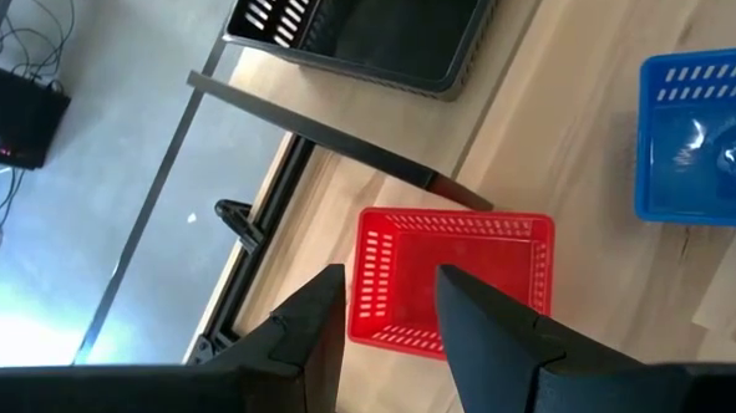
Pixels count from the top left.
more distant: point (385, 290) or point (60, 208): point (60, 208)
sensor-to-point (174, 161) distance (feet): 6
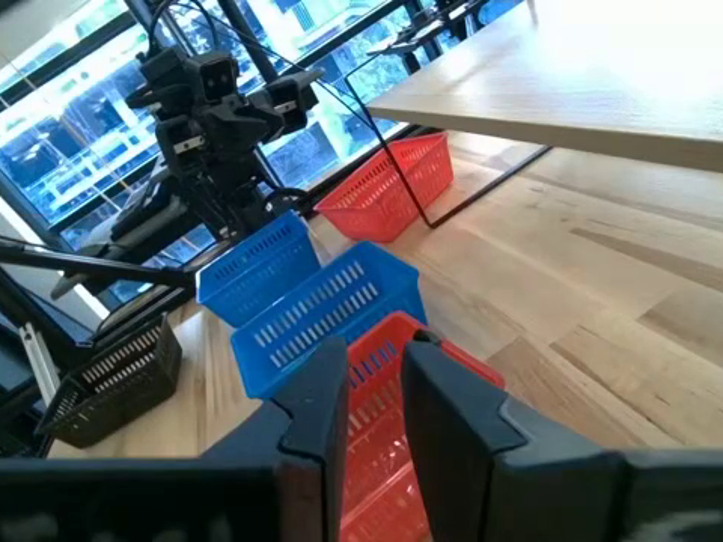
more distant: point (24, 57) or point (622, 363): point (24, 57)
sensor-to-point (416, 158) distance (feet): 2
